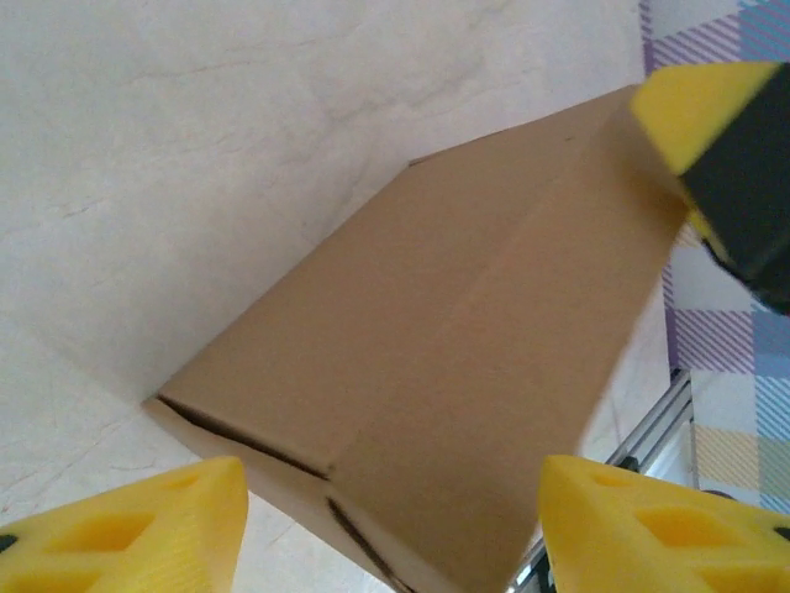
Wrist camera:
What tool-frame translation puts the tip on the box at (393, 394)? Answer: right 0 millimeters, up 5 millimeters and forward 21 millimeters
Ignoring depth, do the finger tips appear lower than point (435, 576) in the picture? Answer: no
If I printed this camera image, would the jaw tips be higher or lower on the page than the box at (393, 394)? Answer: lower
